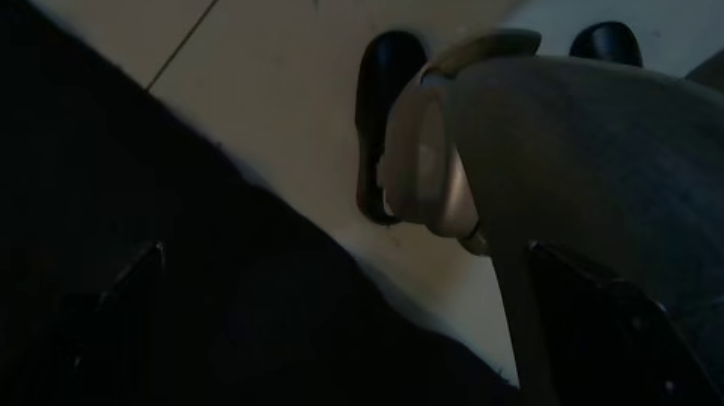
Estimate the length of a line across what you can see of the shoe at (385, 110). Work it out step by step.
Actual size ≈ 19.6 cm
Endpoints: (366, 217), (399, 32)
Apparent size = sqrt((399 - 366)^2 + (217 - 32)^2) = 188 px
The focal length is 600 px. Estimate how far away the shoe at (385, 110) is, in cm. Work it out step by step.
Depth = focal length * actual size / apparent size = 600 * 19.6 / 188 = 62.6 cm
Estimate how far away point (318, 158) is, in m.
0.655
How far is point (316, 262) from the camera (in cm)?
64.9
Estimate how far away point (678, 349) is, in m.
0.076
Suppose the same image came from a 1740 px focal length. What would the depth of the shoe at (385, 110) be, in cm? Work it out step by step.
Depth = focal length * actual size / apparent size = 1740 * 19.6 / 188 = 181.4 cm
